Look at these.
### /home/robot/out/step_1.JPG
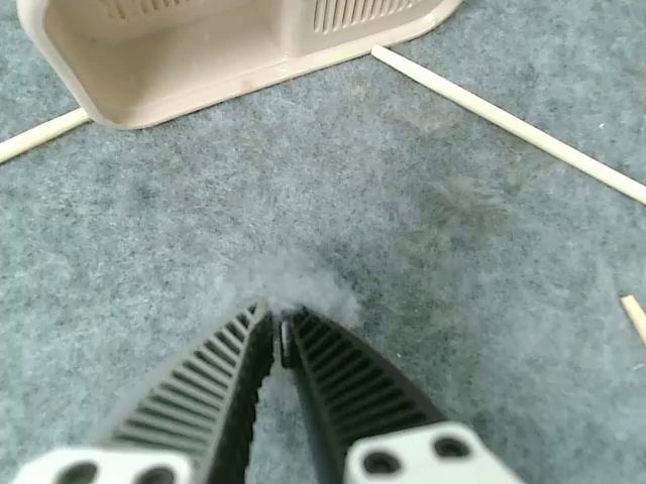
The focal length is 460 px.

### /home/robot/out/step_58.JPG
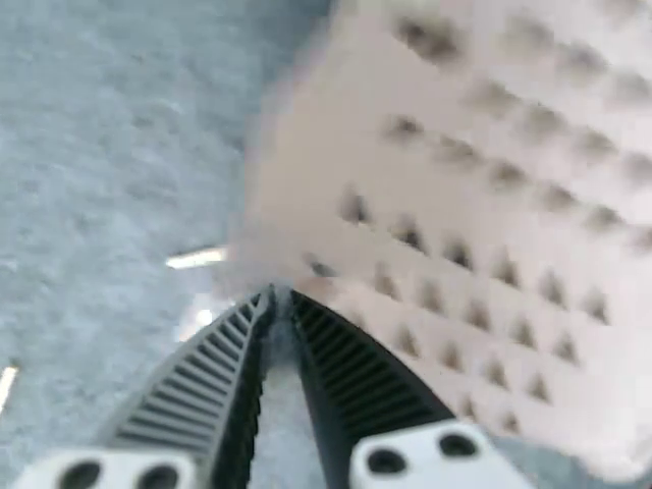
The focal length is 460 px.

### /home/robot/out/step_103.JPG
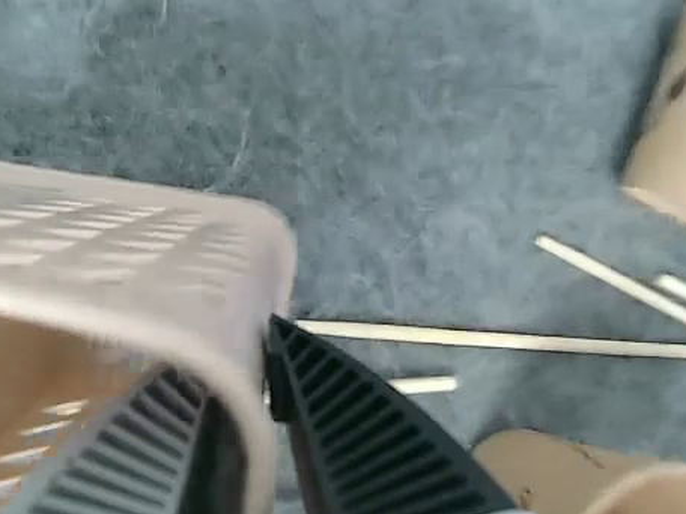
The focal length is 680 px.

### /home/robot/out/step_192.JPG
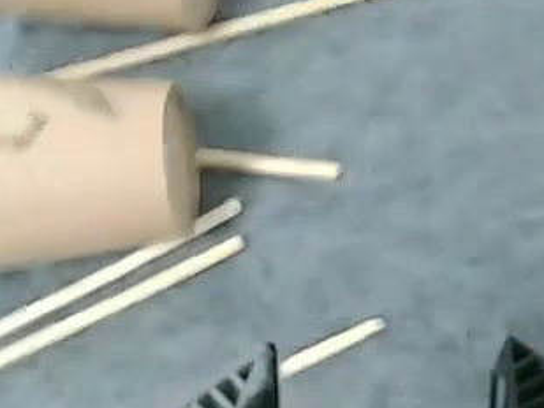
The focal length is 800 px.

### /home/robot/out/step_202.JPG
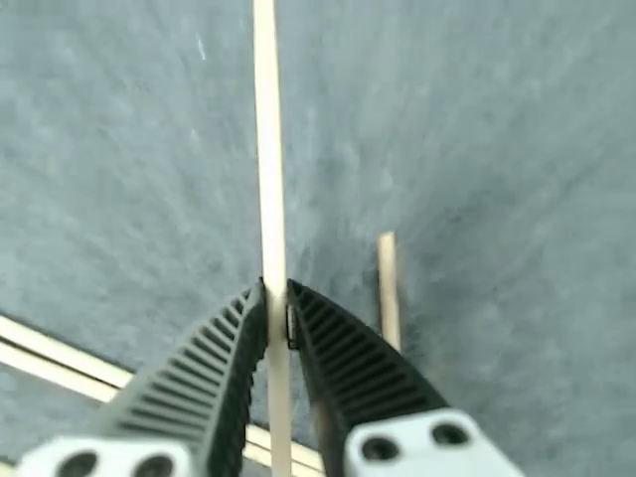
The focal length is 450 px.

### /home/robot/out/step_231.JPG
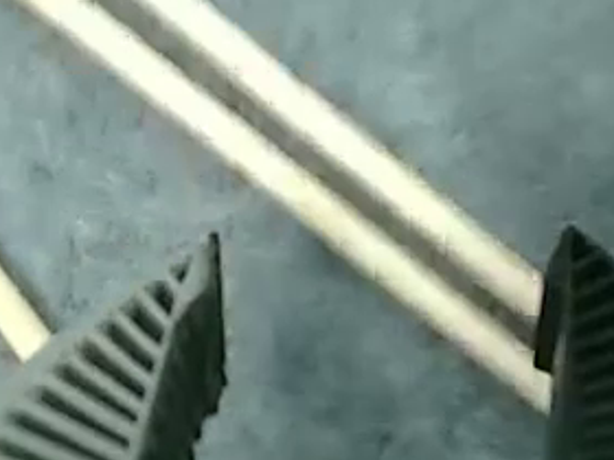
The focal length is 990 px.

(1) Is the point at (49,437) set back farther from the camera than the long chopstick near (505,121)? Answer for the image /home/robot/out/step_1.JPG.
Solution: nope
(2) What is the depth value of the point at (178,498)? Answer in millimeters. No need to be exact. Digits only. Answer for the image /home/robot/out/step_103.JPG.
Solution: 88
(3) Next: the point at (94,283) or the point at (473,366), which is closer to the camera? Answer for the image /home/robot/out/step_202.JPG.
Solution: point at (94,283)
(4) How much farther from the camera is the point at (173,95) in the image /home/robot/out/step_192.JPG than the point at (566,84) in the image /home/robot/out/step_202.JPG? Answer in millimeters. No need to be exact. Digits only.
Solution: 44
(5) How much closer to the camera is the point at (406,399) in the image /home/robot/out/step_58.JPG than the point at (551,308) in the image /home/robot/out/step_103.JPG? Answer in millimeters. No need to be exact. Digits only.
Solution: 183
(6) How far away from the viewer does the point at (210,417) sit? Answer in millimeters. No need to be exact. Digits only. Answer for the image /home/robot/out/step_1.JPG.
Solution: 86
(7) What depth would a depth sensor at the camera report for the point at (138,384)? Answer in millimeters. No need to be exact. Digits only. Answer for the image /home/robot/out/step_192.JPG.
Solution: 258
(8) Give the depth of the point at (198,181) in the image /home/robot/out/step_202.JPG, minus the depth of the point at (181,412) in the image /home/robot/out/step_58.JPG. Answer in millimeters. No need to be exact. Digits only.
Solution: 97
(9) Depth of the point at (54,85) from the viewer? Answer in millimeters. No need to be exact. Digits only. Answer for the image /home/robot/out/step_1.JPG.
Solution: 162
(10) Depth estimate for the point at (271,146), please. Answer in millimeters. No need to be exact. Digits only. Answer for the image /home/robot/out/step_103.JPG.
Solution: 243
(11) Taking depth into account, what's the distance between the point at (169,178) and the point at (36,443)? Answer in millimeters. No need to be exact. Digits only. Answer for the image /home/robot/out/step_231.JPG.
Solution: 83
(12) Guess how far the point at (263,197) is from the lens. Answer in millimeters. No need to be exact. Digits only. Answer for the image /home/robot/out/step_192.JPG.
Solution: 268
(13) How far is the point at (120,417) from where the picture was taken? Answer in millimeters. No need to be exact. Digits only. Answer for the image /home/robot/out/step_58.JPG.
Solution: 85
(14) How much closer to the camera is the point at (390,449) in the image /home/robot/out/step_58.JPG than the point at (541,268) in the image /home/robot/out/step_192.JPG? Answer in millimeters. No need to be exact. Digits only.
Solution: 173
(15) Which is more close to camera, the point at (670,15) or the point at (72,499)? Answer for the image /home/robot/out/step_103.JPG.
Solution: point at (72,499)
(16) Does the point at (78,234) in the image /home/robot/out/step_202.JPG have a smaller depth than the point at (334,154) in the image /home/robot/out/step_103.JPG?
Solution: yep
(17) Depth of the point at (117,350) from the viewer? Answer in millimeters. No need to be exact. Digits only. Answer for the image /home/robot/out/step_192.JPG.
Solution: 262
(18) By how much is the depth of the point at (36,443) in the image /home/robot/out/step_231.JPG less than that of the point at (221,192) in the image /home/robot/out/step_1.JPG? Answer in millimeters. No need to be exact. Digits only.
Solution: 72
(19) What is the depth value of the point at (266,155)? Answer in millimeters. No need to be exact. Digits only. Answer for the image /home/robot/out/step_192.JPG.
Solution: 270
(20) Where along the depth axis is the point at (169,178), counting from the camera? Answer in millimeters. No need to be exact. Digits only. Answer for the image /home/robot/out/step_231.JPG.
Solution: 173
